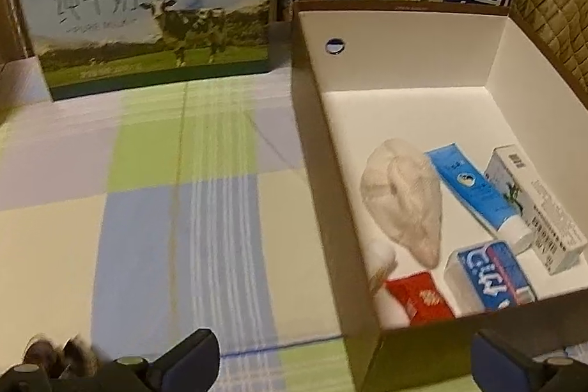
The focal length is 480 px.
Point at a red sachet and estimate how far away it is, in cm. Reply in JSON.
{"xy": [418, 299], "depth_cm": 35.1}
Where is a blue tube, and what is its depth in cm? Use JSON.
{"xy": [471, 193], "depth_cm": 43.4}
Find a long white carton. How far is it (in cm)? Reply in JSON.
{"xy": [541, 210], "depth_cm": 39.4}
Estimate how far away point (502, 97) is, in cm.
52.9
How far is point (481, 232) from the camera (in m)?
0.42
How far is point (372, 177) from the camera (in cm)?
39.4
